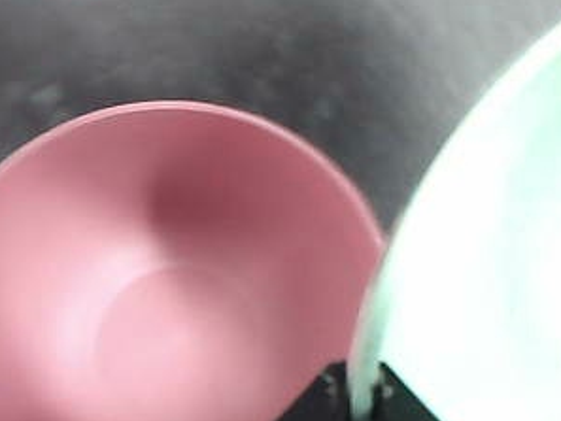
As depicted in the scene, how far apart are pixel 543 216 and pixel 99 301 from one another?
9.46 inches

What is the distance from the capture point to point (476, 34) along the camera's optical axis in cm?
42.6

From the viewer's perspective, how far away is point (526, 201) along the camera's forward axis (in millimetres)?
160

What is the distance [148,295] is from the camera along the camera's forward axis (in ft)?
1.21

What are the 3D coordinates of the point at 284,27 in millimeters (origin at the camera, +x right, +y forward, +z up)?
(2, 415, 88)

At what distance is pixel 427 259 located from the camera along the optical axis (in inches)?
5.81

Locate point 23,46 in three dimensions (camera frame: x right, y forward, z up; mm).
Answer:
(-114, 399, 74)

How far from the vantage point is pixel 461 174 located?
0.15 m

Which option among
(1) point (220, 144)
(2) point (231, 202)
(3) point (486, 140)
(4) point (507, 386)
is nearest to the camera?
(3) point (486, 140)

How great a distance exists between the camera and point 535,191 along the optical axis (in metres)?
0.16

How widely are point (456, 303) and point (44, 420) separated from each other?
222 millimetres

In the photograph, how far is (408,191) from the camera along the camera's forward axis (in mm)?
402

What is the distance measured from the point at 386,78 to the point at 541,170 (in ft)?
0.86

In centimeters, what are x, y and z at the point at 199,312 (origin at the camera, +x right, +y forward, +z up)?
(-3.4, 36.7, -4.3)

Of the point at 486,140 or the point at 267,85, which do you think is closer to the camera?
the point at 486,140

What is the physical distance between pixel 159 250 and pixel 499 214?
232mm

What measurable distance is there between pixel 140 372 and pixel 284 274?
0.07 m

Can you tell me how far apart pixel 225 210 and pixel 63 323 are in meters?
0.08

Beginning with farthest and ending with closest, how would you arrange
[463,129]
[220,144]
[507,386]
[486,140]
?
[220,144]
[507,386]
[486,140]
[463,129]

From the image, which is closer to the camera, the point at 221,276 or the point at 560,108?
the point at 560,108

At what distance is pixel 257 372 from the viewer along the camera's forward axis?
35.7cm

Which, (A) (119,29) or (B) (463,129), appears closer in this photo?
(B) (463,129)

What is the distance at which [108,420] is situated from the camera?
351 millimetres
